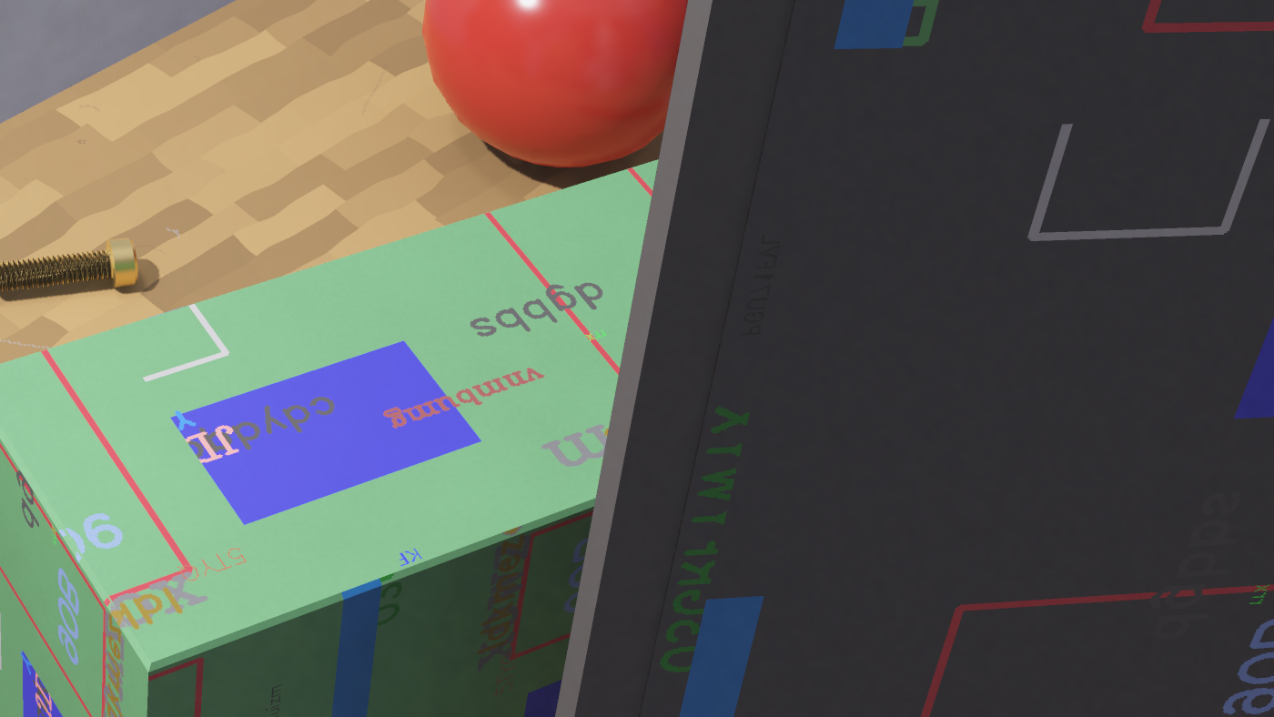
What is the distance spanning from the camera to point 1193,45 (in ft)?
1.078

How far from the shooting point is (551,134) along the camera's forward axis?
783mm

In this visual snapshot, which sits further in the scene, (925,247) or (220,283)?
(220,283)

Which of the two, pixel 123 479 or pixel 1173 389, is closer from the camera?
pixel 1173 389

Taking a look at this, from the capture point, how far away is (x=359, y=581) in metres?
0.425

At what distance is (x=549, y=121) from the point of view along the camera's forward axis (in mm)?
780

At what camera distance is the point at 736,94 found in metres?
0.321

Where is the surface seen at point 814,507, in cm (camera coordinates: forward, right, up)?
(37.2, 2.3, -1.9)

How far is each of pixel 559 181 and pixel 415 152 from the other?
41 mm

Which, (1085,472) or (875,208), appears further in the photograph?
(1085,472)

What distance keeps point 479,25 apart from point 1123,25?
0.463m

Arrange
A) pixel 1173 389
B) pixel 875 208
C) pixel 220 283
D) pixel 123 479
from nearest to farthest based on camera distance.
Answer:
pixel 875 208 → pixel 1173 389 → pixel 123 479 → pixel 220 283

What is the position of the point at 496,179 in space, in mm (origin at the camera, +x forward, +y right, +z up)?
(812, -39, 49)

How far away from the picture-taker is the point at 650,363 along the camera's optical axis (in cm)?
34.8

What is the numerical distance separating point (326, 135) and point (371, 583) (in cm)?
40.4

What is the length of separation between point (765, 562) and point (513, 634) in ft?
0.284

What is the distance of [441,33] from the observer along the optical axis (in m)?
0.786

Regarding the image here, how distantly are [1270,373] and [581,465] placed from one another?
0.388 feet

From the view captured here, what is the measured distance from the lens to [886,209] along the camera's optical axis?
13.27 inches

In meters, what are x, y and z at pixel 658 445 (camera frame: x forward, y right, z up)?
(0.358, 0.003, -0.011)

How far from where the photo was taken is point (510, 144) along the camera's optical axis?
2.600ft

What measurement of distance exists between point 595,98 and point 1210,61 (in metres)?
0.452

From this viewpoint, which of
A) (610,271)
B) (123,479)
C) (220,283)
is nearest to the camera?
(123,479)
